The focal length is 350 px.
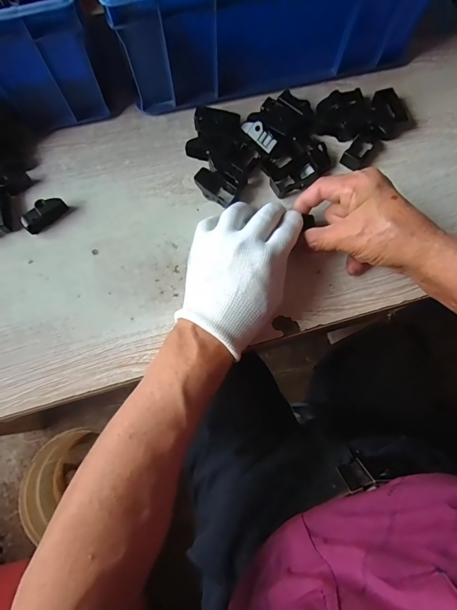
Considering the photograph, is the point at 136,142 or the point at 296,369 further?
the point at 296,369

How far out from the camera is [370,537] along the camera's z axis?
0.875 feet

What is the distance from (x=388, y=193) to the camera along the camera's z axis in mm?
300

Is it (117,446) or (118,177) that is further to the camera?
(118,177)

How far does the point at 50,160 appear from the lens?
39.1 centimetres

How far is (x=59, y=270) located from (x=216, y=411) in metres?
0.275

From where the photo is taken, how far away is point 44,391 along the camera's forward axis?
332mm

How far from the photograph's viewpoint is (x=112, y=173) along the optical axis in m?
0.389

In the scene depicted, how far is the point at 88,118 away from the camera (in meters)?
0.395

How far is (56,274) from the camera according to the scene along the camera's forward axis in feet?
1.181

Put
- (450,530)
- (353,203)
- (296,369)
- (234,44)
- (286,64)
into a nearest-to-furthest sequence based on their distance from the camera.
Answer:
(450,530) < (353,203) < (234,44) < (286,64) < (296,369)

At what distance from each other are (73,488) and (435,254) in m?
0.332

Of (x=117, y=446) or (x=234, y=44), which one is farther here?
(x=234, y=44)

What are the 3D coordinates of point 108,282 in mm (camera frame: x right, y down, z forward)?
(-122, -23, 358)

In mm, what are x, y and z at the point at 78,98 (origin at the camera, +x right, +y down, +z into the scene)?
(-159, -218, 371)

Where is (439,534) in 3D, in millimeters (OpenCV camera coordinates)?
(149, 162, 248)

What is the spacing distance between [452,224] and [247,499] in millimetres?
386

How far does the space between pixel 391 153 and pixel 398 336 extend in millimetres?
375

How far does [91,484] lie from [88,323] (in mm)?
152

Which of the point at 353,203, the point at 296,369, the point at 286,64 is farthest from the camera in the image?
the point at 296,369

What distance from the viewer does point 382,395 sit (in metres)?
0.670

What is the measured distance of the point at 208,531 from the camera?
0.410 m

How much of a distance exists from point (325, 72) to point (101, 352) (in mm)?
403
